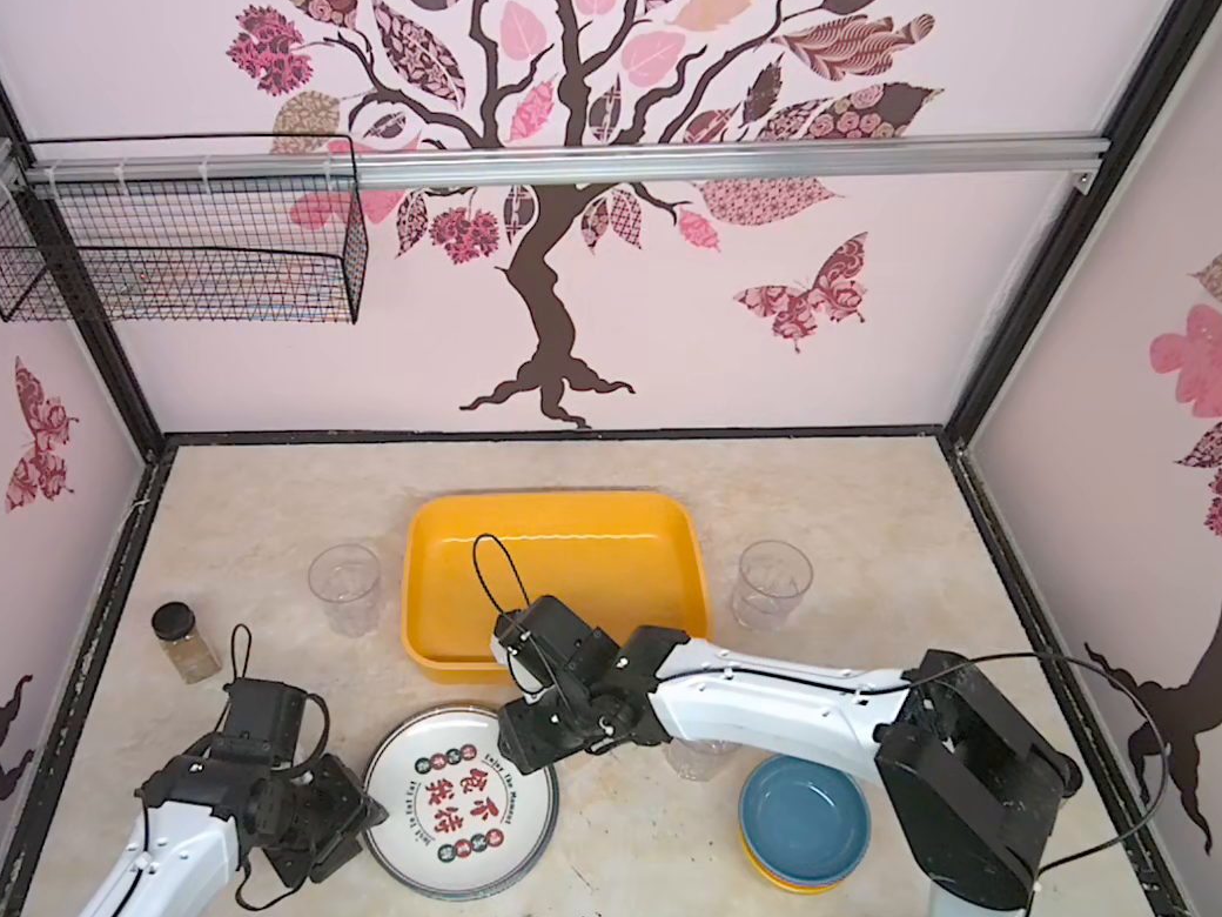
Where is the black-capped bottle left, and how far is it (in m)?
(190, 656), 0.937 m
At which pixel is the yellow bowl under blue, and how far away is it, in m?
(791, 888), 0.787 m
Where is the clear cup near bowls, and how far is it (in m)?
(698, 761), 0.889 m
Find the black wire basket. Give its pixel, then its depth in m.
(248, 253), 0.812 m
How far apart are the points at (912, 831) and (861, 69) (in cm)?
76.7
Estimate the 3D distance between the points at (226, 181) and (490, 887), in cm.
77.8
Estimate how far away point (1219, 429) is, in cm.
81.8
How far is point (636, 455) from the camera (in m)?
1.213
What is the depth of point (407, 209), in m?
1.014
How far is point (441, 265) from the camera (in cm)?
107.2
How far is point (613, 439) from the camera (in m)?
1.247
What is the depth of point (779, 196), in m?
1.011
